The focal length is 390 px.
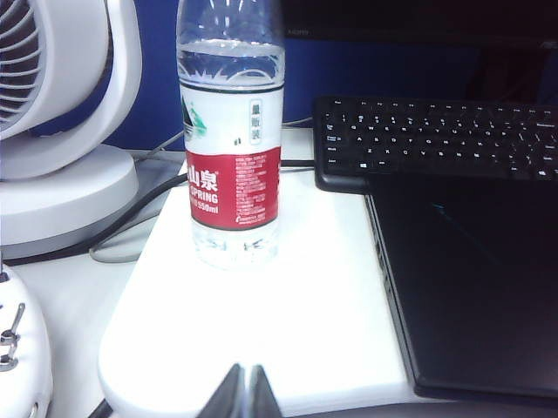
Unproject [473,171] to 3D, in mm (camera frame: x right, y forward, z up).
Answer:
(189, 402, 39)

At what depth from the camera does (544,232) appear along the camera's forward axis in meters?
0.295

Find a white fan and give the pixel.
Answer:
[62, 131]

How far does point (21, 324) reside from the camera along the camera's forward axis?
0.226 meters

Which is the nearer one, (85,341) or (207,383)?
(207,383)

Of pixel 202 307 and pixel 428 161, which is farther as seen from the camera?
pixel 428 161

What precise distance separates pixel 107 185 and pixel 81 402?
0.668 ft

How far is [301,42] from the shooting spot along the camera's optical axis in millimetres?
560

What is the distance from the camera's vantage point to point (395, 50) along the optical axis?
564 millimetres

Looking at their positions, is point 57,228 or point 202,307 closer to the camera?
point 202,307

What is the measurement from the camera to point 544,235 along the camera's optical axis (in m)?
0.291

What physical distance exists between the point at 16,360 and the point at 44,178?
23.1cm

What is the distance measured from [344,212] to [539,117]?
296 millimetres

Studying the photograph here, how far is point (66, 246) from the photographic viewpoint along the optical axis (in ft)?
1.207

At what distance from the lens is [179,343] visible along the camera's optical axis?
0.707ft

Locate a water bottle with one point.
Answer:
[231, 148]

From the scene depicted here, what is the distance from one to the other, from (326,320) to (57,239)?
0.261 m

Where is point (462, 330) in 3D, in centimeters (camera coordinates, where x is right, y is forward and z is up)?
(9.1, 20.6, -6.2)

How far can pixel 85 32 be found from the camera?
0.328 metres
